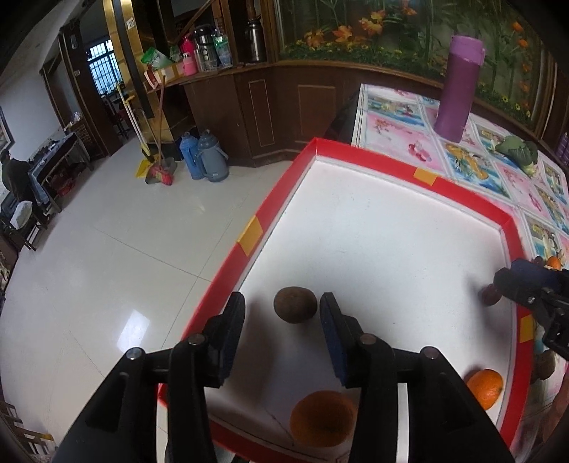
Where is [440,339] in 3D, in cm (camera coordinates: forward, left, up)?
(11.5, -11.3, -7.1)

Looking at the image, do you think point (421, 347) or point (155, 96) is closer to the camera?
point (421, 347)

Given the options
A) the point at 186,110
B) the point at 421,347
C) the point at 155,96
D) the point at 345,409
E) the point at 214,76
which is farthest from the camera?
the point at 186,110

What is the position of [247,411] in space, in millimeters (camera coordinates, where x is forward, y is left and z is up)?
(103, 21, -103)

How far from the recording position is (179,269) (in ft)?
3.607

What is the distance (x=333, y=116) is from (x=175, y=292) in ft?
4.428

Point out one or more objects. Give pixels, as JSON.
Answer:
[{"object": "barred window", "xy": [98, 66]}]

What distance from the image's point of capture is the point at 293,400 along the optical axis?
0.347 feet

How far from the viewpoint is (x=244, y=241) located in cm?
14.4

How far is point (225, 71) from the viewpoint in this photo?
0.992 m

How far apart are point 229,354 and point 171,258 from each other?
4.036 ft

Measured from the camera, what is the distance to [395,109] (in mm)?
359

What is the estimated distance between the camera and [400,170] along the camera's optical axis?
0.195 meters

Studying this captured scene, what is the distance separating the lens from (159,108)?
1.312m

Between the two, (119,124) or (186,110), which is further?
(119,124)

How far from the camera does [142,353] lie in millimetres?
66

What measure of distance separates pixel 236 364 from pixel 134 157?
9.267 ft

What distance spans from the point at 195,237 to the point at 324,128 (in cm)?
104.8
